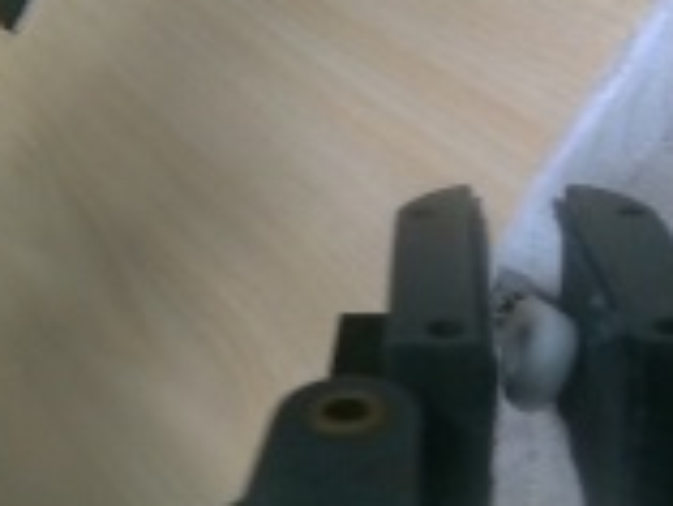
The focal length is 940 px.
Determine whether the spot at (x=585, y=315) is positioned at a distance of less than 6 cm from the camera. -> No.
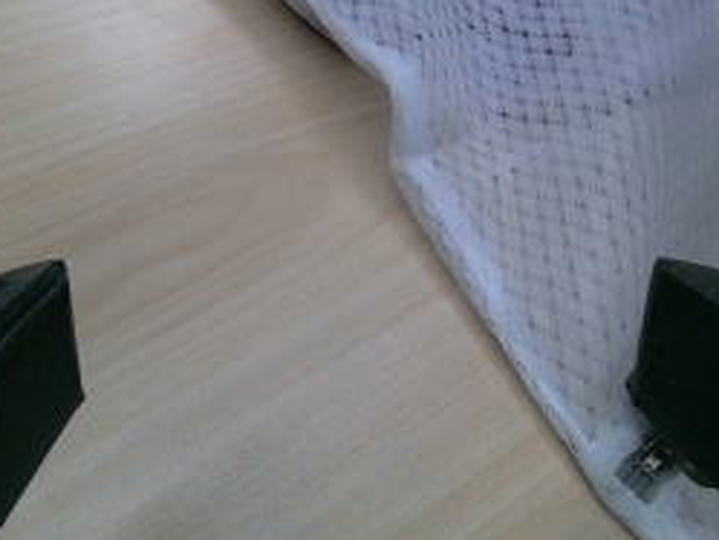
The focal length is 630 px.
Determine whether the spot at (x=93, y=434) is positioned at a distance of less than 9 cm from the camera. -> No.
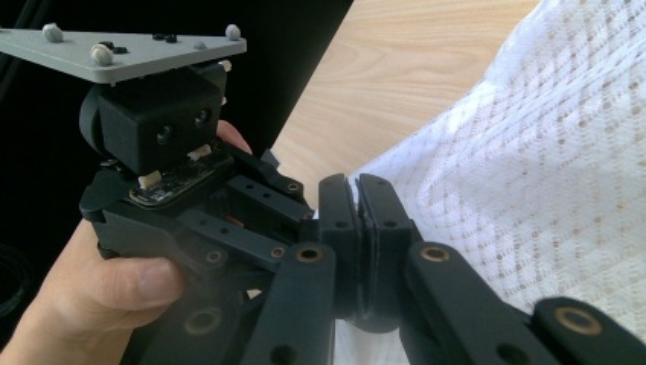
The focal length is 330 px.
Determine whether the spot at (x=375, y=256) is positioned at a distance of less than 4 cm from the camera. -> No.
